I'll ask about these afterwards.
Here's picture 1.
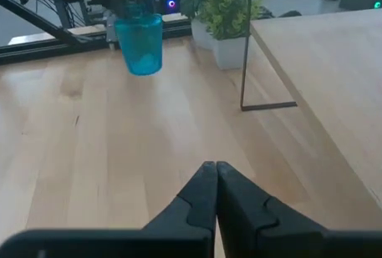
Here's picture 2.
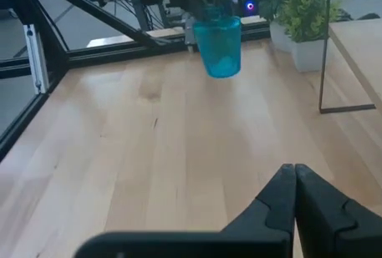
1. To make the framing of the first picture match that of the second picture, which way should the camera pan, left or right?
left
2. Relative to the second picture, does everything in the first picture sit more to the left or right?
left
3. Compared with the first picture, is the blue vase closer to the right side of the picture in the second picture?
yes
